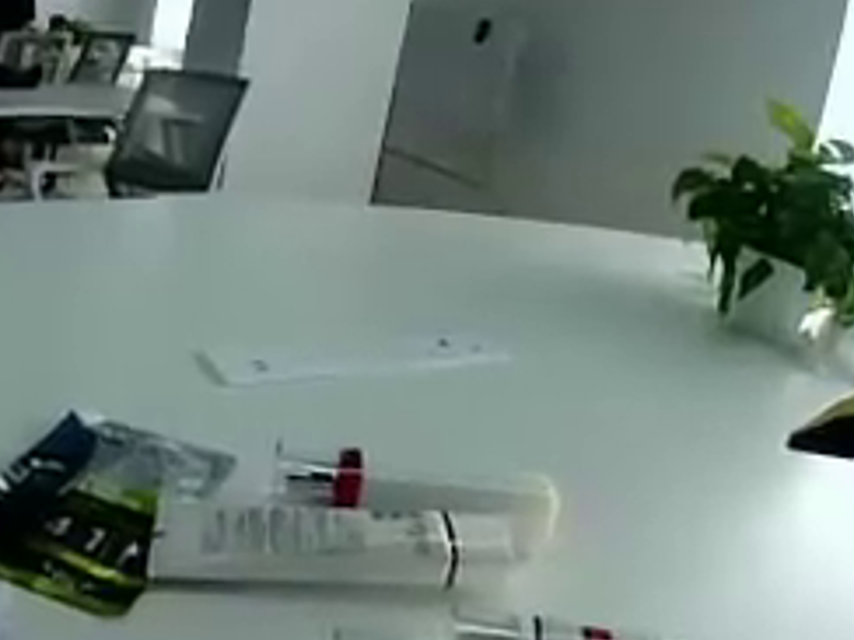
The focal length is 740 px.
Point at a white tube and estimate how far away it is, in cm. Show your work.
Pixel: (208, 540)
Edge pixels: (155, 541), (516, 550)
Apparent size = √((516 - 155)² + (550 - 541)²) = 361 px
Real size ≈ 18.7 cm
Distance = focal length × real size / apparent size = 740 × 18.7 / 361 = 38.3 cm
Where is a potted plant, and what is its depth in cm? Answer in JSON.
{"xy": [799, 232], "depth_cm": 91.1}
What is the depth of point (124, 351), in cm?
56.5
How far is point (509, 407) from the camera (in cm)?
60.0
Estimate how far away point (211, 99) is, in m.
2.036
